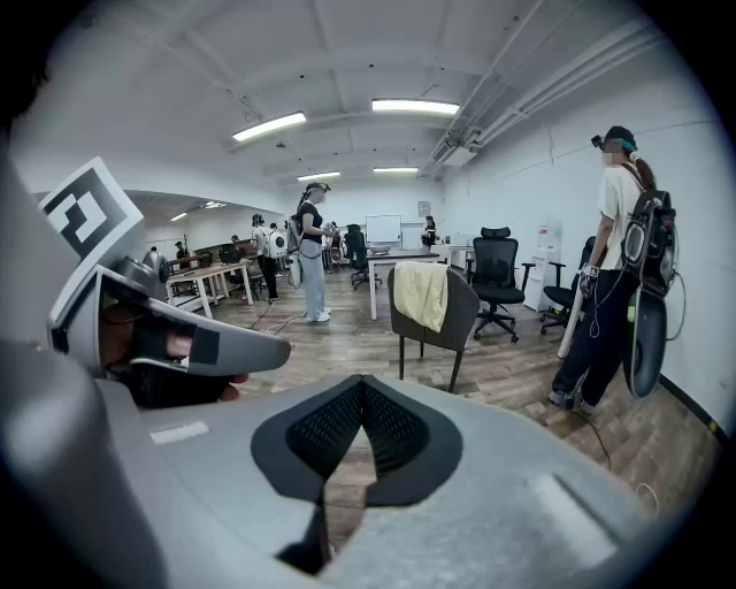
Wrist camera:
* **range to the point at [286, 143]:** 3.02 metres
* **the point at [217, 297] distance from the point at [313, 222]:** 2.73 metres
* **farther item, the point at [427, 182] vs the point at [353, 151]:** The point at [427, 182]
* **camera-to-point at [313, 222] distance:** 1.73 metres
* **the point at [329, 214] vs the point at [217, 297] nearer:** The point at [217, 297]
* **distance the point at [353, 151] to the point at [329, 214]:** 2.12 metres
* **sensor-to-point at [397, 230] distance:** 5.50 metres
